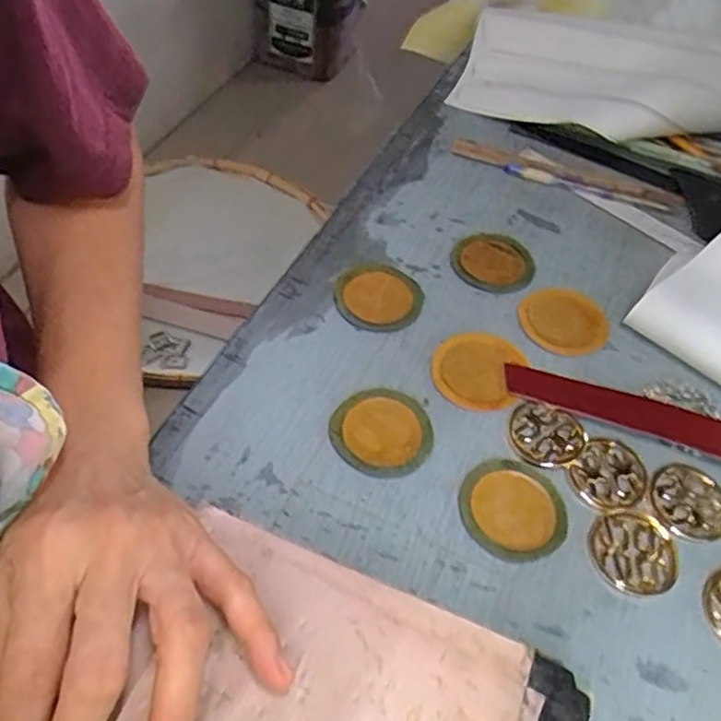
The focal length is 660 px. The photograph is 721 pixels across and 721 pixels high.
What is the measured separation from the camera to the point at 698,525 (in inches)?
14.33

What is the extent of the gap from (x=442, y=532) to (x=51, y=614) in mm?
195

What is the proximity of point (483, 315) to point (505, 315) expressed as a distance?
0.050 ft

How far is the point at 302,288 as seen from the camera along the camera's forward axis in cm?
45.4

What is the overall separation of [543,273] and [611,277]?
0.160 ft

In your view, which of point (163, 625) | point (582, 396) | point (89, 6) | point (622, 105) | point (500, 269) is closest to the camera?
point (163, 625)

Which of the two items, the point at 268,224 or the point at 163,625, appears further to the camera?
the point at 268,224

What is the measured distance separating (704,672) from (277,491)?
230 millimetres

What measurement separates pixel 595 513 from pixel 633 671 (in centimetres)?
8.0

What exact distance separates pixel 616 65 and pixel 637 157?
0.265 feet

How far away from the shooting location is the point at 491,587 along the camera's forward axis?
0.335m

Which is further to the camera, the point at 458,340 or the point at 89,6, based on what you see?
the point at 458,340

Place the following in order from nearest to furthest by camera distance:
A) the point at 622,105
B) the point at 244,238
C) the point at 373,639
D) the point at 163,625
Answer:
the point at 163,625 < the point at 373,639 < the point at 622,105 < the point at 244,238

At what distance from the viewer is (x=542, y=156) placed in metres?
0.565

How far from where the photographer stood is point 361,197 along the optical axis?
514 mm

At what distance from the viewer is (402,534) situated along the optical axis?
1.148ft

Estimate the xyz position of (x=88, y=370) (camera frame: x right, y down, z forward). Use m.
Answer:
(-0.134, 0.005, 0.323)

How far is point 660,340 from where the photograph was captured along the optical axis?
0.436 m

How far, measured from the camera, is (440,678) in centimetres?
26.7

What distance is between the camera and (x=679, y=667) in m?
0.317

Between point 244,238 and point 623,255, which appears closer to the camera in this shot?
point 623,255

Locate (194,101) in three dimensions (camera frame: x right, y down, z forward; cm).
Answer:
(-42.6, -66.2, 168.1)

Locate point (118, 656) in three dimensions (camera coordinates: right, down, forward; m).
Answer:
(-0.083, 0.102, 0.226)
